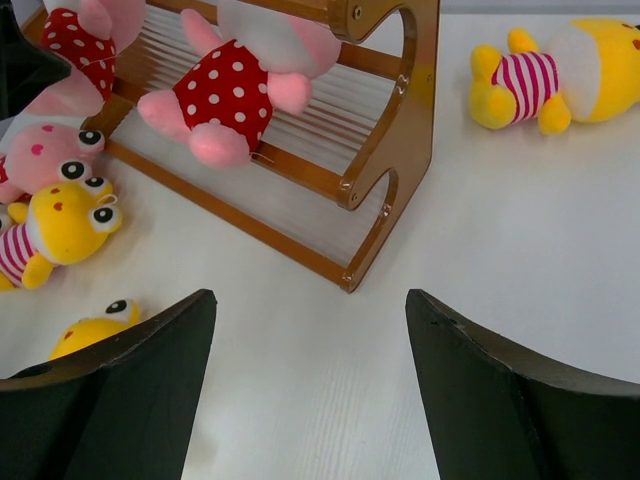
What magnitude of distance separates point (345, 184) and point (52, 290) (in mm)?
473

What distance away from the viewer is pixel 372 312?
1.404 feet

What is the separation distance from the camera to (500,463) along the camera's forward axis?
75 millimetres

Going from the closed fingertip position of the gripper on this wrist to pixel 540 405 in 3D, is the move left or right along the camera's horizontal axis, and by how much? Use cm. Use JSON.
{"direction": "right", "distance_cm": 3.9}

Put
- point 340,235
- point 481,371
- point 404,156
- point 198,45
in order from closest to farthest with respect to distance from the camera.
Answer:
point 481,371
point 198,45
point 404,156
point 340,235

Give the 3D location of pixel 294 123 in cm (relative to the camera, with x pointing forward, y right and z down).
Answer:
(54.1, -3.5, -16.6)

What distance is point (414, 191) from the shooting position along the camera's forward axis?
462 millimetres

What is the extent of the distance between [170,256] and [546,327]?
445 mm

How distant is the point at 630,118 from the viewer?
438 mm

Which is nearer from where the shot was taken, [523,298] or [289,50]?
[289,50]

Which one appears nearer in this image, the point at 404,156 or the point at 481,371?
the point at 481,371

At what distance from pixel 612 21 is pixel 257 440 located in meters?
0.572

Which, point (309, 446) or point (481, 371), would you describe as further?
point (309, 446)

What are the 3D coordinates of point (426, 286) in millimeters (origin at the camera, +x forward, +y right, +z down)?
(424, 115, 47)

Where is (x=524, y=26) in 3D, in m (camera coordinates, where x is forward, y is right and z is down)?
(0.514, 0.272, -0.288)

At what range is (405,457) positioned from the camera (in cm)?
37.1

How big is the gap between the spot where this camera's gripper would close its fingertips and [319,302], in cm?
30.0

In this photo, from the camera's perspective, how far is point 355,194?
30.8 cm

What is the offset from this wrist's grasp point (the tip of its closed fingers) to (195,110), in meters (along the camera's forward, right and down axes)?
(0.150, -0.092, -0.122)

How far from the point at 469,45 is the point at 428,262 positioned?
31.3 centimetres

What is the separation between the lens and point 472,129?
18.87 inches

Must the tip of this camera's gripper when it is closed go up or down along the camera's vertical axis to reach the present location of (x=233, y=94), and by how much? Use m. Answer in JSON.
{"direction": "up", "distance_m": 0.133}

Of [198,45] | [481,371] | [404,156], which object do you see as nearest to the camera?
[481,371]

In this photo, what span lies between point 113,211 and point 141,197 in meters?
0.063

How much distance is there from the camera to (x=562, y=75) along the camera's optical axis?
1.336 feet

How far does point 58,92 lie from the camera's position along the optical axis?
0.358 meters

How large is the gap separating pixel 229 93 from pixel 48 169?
0.380 meters
